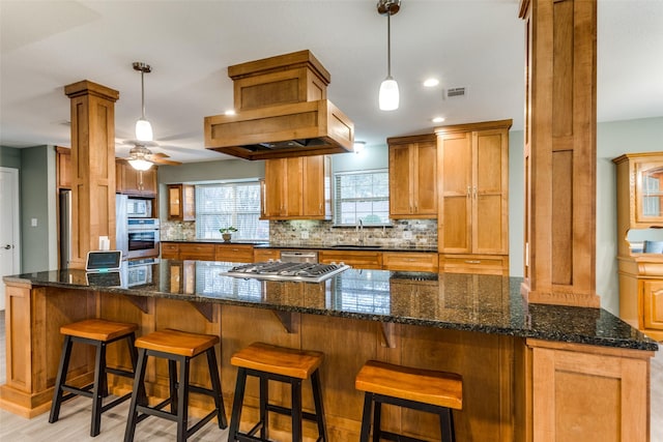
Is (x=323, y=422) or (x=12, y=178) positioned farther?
(x=12, y=178)

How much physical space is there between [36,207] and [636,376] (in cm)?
668

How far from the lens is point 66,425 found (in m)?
2.13

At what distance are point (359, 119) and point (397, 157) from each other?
1.03 meters

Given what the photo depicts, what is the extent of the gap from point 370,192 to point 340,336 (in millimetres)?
3462

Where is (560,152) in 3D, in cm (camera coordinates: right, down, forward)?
(96, -29, 141)

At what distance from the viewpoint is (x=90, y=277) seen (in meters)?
2.20

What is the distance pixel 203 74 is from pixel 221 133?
2.21 ft

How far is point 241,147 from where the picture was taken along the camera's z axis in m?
2.46

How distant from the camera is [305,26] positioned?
1944 mm

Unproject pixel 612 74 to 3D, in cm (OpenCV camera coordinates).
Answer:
(217, -113, 260)

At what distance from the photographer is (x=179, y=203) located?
250 inches

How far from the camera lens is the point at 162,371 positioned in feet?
7.63

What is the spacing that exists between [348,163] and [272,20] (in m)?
3.28

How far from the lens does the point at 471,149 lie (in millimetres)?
4012

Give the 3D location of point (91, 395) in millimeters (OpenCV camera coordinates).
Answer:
(-1453, 1061, 2039)

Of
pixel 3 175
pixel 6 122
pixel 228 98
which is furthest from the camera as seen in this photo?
pixel 3 175

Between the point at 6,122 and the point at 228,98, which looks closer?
the point at 228,98

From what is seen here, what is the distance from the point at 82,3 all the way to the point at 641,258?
507 centimetres

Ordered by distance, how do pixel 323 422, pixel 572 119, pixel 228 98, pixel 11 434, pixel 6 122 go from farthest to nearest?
1. pixel 6 122
2. pixel 228 98
3. pixel 11 434
4. pixel 323 422
5. pixel 572 119

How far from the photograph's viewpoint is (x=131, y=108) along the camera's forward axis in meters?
3.34

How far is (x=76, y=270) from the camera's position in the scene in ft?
8.43

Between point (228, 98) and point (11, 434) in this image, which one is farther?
point (228, 98)
